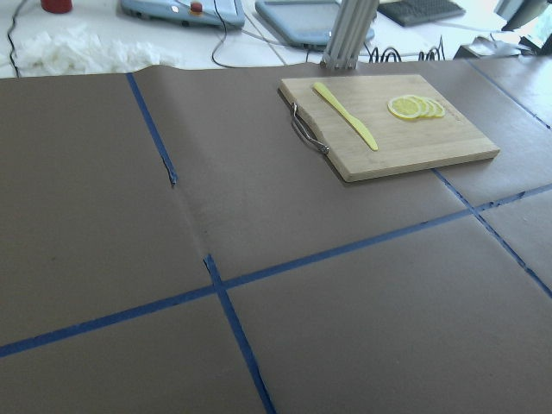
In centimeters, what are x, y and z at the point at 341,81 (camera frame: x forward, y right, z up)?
(72.6, 11.8, 23.1)

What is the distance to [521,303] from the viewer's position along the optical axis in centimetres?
49.6

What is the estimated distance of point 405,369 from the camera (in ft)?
1.32

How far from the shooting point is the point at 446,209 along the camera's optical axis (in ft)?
1.92

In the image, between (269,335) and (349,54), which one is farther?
(349,54)

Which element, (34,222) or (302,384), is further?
(34,222)

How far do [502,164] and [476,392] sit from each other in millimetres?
445

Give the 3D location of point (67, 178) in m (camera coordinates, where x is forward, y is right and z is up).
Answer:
(0.462, -0.241, 0.035)

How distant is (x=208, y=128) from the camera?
580 mm

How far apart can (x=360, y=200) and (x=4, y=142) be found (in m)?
0.45

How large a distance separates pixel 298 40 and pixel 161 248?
0.78m

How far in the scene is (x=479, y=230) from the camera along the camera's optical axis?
570 mm

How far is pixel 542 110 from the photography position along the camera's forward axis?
89.4 centimetres

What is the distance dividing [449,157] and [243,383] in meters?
0.48

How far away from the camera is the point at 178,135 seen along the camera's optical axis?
1.822 feet

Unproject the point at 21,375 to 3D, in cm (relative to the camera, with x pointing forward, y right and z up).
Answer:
(32.0, -20.5, -13.4)

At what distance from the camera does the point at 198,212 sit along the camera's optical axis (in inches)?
18.65

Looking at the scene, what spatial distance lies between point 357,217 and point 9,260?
15.46 inches

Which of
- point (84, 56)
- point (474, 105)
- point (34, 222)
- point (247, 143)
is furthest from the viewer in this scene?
point (474, 105)

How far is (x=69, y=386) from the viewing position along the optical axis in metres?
0.32

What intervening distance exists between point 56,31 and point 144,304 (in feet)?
2.35

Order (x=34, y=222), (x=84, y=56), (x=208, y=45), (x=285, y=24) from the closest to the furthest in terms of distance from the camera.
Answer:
(x=34, y=222) < (x=84, y=56) < (x=208, y=45) < (x=285, y=24)

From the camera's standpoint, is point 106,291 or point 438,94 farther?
point 438,94
